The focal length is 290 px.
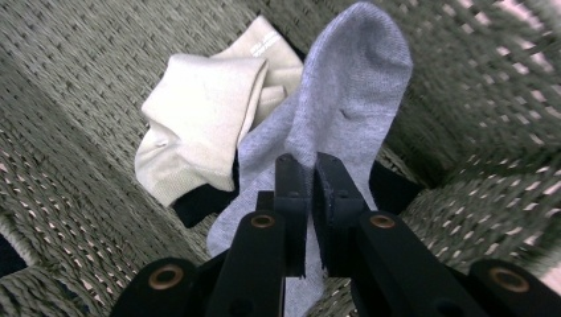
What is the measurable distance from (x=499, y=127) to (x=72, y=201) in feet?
0.99

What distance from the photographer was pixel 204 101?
0.19 m

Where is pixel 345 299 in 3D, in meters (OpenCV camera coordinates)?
(0.041, 0.088, 0.179)

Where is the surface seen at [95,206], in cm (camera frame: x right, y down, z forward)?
(-15.4, 4.1, 23.9)

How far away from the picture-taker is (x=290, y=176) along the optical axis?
0.09 meters

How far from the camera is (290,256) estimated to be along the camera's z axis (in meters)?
0.08

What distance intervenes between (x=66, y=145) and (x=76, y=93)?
0.04 m

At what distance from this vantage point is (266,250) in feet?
0.20

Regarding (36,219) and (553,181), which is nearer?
(553,181)

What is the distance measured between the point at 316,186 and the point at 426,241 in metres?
0.11

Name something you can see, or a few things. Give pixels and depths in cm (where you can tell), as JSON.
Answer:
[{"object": "cream sock", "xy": [199, 124], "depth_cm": 19.3}, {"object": "dark sock", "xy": [199, 201], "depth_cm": 20.4}, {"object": "grey sock", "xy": [343, 99]}]

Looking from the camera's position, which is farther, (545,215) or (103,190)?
(103,190)

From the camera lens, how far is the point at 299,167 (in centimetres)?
10.2

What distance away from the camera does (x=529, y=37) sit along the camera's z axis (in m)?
0.11

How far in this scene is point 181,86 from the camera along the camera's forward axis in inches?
7.77

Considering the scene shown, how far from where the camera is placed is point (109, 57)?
0.752 ft

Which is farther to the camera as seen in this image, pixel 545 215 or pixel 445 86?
pixel 445 86

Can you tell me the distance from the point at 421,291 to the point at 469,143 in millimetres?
184
